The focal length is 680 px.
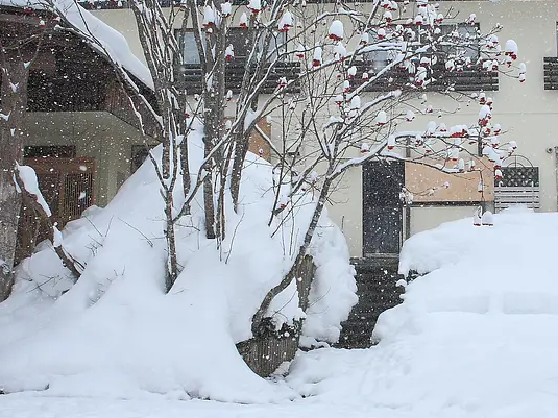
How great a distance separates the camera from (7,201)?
9619 mm

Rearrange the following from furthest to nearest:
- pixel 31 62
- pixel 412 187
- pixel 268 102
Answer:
pixel 412 187, pixel 31 62, pixel 268 102

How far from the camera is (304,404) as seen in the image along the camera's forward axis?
6.66 m

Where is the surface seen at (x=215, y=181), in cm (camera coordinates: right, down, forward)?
(-77, -35, 885)

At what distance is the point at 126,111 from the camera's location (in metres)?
11.9

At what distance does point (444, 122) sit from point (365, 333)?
6.09m

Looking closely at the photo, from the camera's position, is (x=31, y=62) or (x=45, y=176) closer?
(x=31, y=62)

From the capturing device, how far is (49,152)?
1446 centimetres

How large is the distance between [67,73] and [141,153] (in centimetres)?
372

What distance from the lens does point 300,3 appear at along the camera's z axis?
8.66 m

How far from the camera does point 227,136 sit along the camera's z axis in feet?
25.8

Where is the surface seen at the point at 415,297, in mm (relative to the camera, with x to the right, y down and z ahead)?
(2051, 1316, 9976)

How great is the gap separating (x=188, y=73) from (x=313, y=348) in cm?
807

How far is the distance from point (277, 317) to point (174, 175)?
2.08 m

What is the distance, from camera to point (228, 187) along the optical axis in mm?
8771

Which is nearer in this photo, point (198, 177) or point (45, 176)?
point (198, 177)

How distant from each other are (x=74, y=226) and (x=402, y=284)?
4.99m

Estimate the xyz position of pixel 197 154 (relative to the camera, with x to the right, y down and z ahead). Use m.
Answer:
(-1.11, -0.78, 9.94)

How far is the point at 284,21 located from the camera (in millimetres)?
8077

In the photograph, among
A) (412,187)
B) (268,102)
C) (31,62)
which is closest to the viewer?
(268,102)

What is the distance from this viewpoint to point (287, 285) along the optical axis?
27.5ft

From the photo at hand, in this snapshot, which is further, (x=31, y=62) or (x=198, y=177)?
(x=31, y=62)

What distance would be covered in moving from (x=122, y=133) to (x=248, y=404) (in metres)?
9.17
